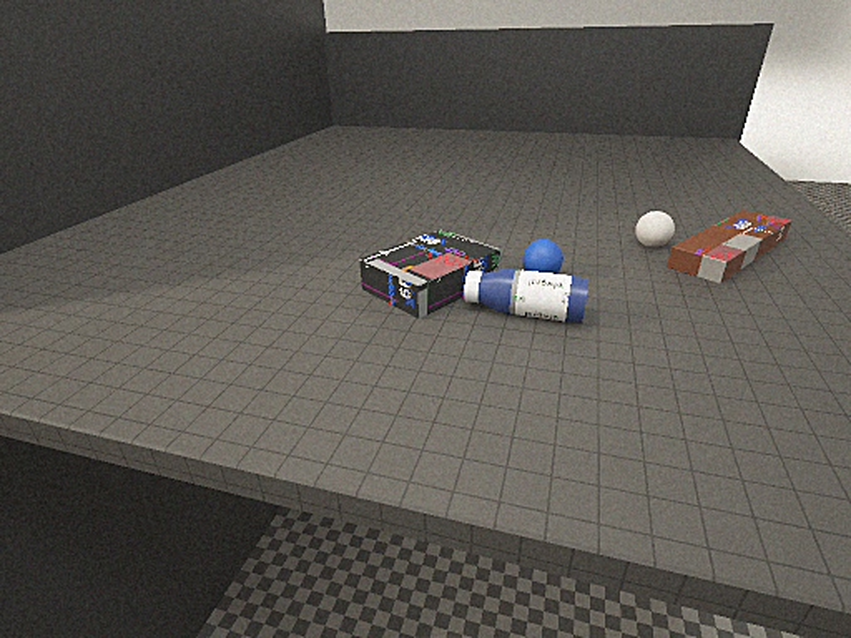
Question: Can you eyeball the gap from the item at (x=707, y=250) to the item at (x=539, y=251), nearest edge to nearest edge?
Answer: 12.7 cm

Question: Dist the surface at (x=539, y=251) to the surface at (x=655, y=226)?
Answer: 17.3 cm

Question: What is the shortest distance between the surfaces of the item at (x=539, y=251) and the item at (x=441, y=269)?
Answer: 2.6 cm

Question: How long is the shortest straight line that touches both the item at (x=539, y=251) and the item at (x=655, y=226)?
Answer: 13.2 cm

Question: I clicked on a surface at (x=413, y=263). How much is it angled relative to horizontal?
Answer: 0°

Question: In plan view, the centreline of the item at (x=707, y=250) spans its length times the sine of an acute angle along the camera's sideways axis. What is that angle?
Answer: 50°

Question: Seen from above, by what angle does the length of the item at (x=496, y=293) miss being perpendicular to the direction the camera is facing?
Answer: 18°

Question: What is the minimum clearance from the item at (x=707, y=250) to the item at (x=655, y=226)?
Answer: 2.2 cm

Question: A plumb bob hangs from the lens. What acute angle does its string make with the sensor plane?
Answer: 30°

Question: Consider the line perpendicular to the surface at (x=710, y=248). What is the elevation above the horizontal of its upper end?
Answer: 89°

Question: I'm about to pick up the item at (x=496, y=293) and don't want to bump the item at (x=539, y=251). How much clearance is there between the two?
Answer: 4.2 cm

